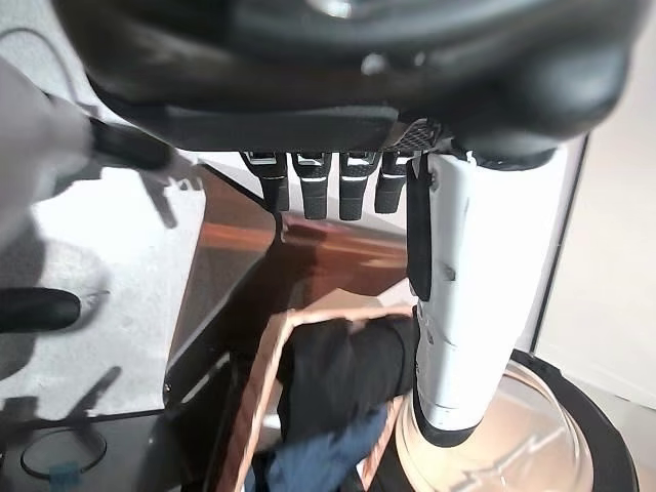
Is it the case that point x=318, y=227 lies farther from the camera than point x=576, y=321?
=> No.
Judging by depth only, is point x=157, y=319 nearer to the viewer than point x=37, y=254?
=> No.
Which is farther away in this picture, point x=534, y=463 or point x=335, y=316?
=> Point x=534, y=463.
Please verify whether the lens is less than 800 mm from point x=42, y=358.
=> Yes.
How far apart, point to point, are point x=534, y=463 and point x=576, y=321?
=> About 1299 mm.
